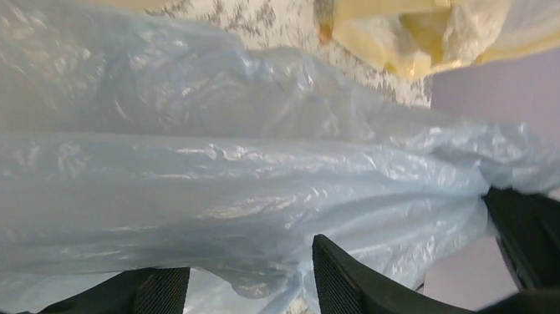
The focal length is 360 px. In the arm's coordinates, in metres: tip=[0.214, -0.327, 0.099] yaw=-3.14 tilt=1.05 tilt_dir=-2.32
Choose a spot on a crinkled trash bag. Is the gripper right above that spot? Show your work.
Crinkled trash bag: pixel (121, 145)
Where the gripper would land: (252, 236)
Gap right in the image ≈ -0.038 m
Gap up in the image ≈ 0.037 m
Image right, in the arm's axes = (cos(yaw), sin(yaw)) = (cos(-3.14), sin(-3.14)) = (-1.000, -0.002)
Image up, in the arm's axes = (-sin(yaw), cos(yaw)) = (0.002, -1.000)
Move = gap right × image right + gap up × image up = -0.038 × (-1.000, -0.002) + 0.037 × (0.002, -1.000) = (0.038, -0.037) m
Goal = tip + move = (0.214, -0.327) + (0.038, -0.037) = (0.252, -0.364) m
Distance to move = √(0.038² + (-0.037)²) = 0.053 m
Lined up (within 0.02 m)? 0.053 ≥ 0.02, so no
